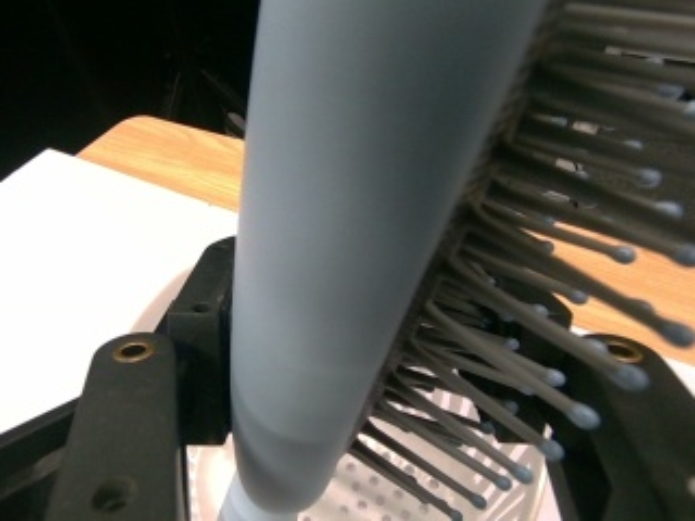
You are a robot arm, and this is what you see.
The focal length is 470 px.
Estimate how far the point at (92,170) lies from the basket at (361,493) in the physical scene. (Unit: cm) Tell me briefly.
The distance is about 34.1 cm.
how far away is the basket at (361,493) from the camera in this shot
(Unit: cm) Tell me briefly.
I'd estimate 20.7 cm.
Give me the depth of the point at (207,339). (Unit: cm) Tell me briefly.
It's about 7.6 cm away.
